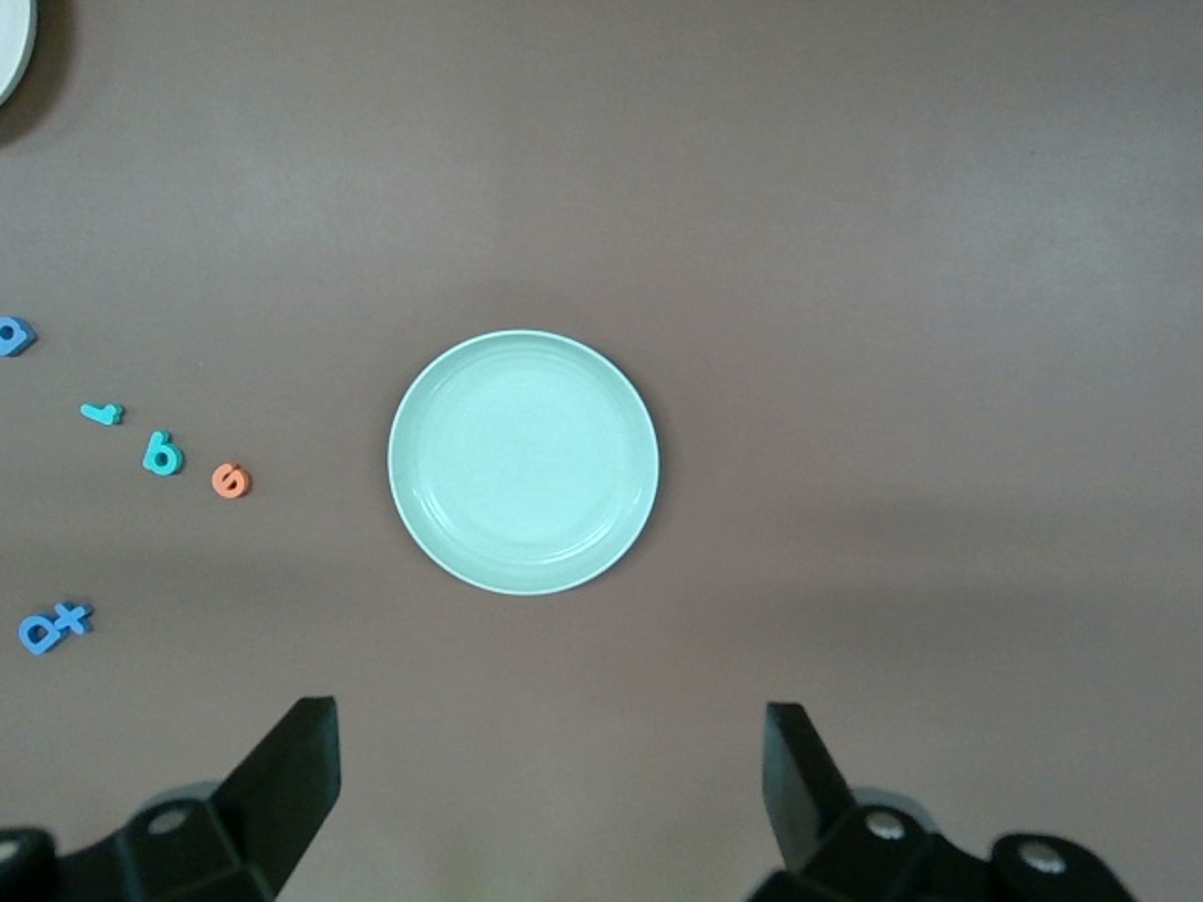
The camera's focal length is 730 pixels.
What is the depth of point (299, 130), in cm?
51.9
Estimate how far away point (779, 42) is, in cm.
50.0
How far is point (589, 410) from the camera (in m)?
0.542
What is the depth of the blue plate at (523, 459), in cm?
54.1
